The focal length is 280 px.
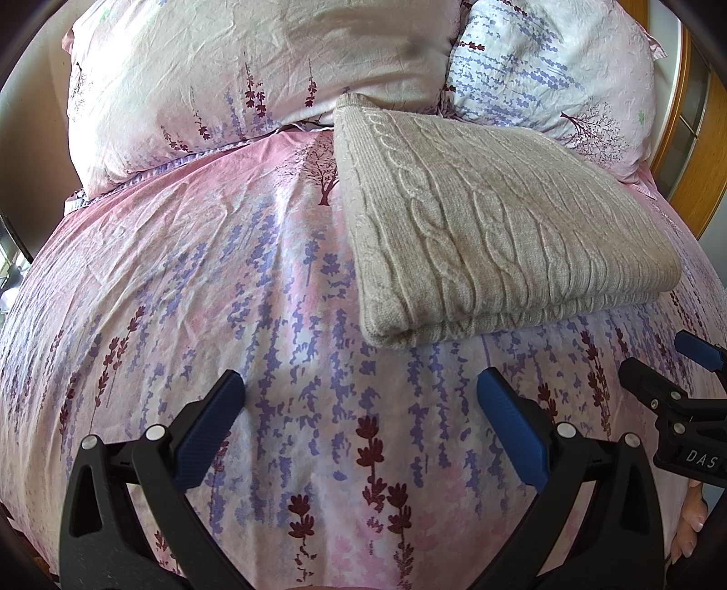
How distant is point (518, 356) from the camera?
11.7cm

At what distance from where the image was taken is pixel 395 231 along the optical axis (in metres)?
0.108

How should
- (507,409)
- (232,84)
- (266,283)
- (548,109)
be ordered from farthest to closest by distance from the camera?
(548,109)
(232,84)
(266,283)
(507,409)

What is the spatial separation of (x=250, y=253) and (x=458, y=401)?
14.0 centimetres

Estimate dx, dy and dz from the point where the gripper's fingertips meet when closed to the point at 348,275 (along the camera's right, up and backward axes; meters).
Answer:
(-0.007, 0.046, -0.013)

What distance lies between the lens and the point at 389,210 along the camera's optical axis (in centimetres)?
11.1

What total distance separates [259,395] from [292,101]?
10.20 inches

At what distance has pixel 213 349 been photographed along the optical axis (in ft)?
0.395

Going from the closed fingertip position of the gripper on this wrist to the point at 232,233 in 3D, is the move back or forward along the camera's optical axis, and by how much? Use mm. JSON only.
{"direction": "forward", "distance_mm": 40}

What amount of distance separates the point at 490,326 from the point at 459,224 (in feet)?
0.154

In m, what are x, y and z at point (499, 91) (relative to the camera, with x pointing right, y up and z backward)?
(0.154, 0.230, -0.222)

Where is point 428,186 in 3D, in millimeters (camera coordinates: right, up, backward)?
(28, 47, -110)

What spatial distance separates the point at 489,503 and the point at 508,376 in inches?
2.28

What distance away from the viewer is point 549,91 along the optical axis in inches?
7.99

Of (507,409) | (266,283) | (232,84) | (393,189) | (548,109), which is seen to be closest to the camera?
(507,409)

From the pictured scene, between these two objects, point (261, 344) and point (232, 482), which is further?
point (261, 344)

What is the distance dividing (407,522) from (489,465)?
1.52 inches

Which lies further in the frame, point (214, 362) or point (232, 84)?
point (232, 84)

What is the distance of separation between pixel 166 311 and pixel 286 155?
0.176 meters

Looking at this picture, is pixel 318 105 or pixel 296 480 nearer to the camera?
pixel 296 480

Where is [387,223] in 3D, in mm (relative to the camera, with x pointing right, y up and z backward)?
(10, 29, -109)

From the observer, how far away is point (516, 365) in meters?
0.115

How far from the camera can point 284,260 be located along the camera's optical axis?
5.89 inches

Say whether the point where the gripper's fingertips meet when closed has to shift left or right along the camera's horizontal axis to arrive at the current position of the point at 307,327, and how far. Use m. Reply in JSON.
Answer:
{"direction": "left", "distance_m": 0.024}

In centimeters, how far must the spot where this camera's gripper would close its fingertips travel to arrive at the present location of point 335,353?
2.2

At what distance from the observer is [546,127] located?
0.793ft

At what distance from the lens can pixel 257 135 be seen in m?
0.251
